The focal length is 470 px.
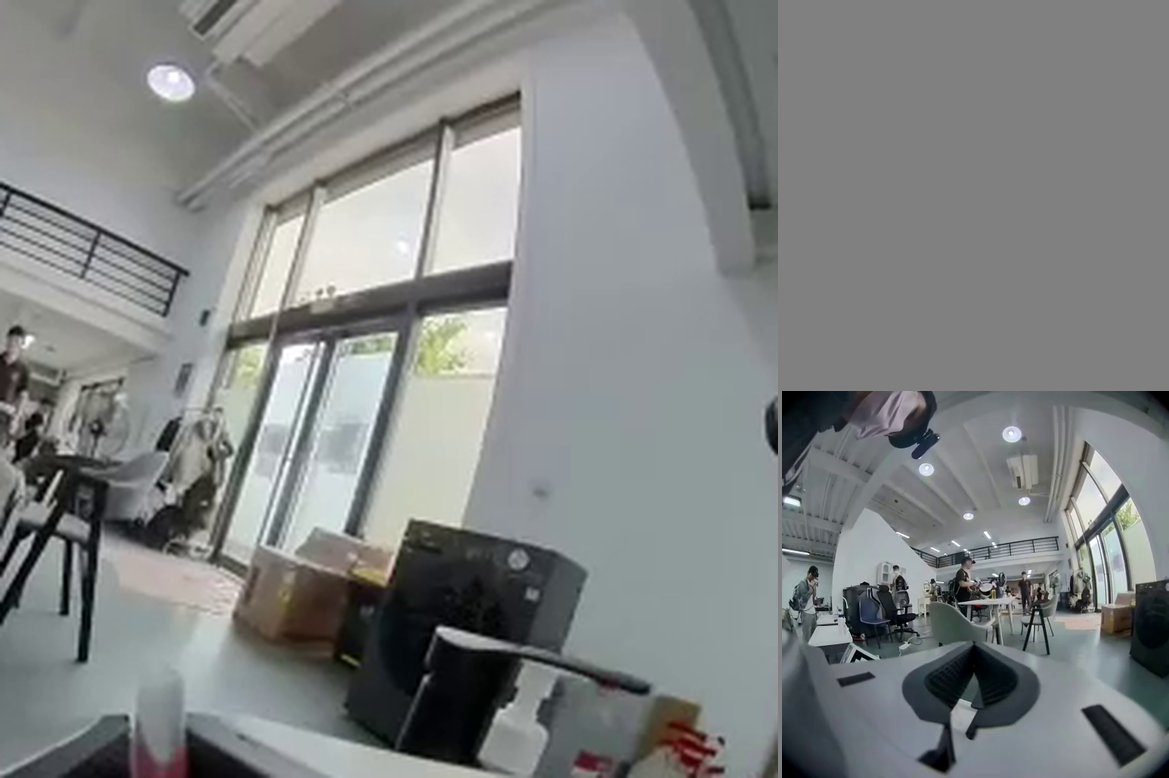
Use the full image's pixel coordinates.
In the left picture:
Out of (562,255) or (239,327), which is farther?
(239,327)

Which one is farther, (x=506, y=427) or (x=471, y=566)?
(x=506, y=427)

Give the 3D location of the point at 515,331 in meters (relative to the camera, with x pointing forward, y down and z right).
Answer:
(3.054, -0.343, 0.749)

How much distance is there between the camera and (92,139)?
4884mm

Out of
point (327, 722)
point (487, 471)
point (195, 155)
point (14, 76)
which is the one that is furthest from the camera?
point (195, 155)

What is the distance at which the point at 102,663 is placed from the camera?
1208 mm

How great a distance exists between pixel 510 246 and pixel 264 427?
8.674ft

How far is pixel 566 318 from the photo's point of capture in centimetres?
289.8

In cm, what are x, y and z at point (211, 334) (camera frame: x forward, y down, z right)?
(535.0, -69.8, -199.1)

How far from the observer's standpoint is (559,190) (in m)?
3.241

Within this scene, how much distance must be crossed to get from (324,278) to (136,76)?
3433 millimetres

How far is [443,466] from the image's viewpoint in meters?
3.351

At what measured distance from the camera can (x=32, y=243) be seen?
4403 mm

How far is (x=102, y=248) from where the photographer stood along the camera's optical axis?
16.817ft

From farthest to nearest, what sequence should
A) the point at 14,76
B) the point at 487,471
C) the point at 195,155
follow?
the point at 195,155 > the point at 14,76 > the point at 487,471

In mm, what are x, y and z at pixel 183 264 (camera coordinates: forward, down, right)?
(6061, -1783, -2620)

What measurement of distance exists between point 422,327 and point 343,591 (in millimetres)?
2130

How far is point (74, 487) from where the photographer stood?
116.0 cm

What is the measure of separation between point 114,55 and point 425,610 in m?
6.341

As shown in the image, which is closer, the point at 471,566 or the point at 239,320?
the point at 471,566

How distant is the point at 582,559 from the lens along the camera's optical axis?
2.332 metres

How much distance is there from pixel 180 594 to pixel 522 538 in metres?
2.045

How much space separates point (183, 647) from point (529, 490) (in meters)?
1.904
